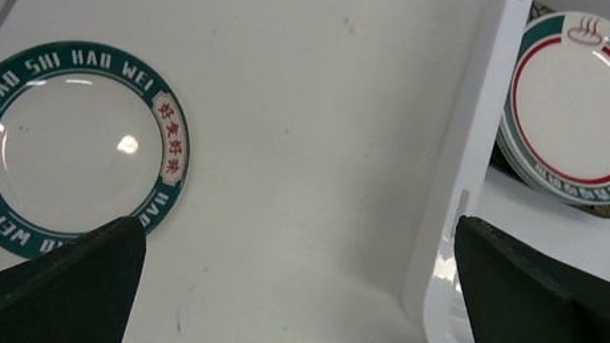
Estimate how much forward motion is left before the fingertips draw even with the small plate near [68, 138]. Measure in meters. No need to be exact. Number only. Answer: 0.24
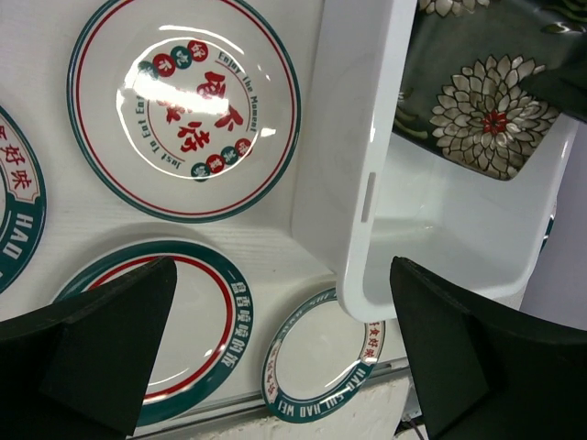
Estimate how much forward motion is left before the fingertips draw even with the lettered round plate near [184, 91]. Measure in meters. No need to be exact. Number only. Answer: 0.20
